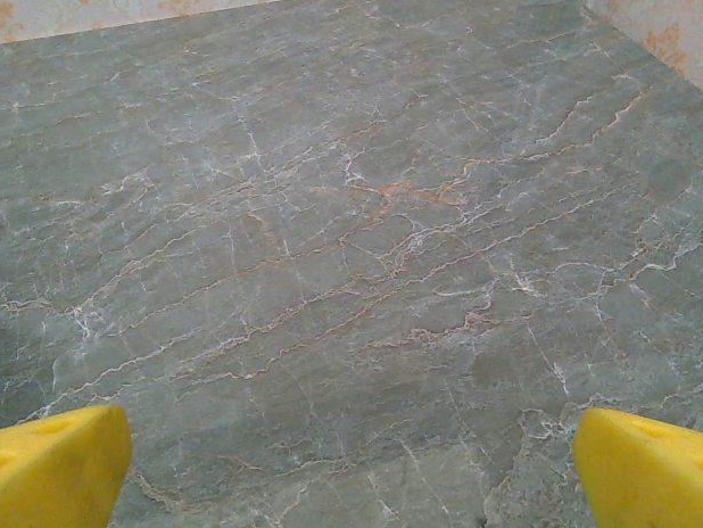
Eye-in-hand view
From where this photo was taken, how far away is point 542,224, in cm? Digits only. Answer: 20.7
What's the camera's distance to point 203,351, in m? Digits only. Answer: 0.176
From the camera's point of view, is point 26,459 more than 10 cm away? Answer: No
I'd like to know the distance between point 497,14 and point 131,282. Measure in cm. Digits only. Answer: 32.8
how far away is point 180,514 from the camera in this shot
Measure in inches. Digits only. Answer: 5.5
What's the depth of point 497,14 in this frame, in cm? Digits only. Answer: 34.3
